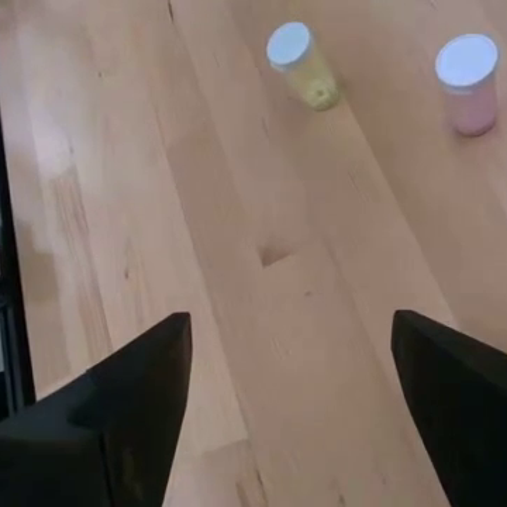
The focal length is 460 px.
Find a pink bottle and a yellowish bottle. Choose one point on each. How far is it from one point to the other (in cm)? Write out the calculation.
Pink bottle: at (469, 55), depth ≈ 20.6 cm
Yellowish bottle: at (293, 54), depth ≈ 25.1 cm
Difference across the image ≈ 7.9 cm
Depth difference = 25.1 − 20.6 = 4.5 cm
Total distance = √(difference across the image² + depth difference²) = √(7.9² + 4.5²) = 9.1 cm
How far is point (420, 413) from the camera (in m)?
0.093
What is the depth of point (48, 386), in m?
0.373
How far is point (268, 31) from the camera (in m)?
0.342
